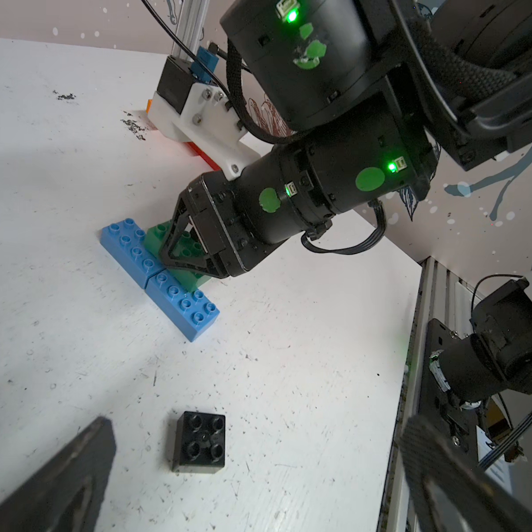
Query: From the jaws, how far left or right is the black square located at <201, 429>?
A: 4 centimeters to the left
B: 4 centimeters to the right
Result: A: 4 centimeters to the left
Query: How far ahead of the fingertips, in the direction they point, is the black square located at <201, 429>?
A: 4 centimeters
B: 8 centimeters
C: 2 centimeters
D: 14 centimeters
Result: B: 8 centimeters
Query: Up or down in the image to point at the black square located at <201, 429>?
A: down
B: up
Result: A: down
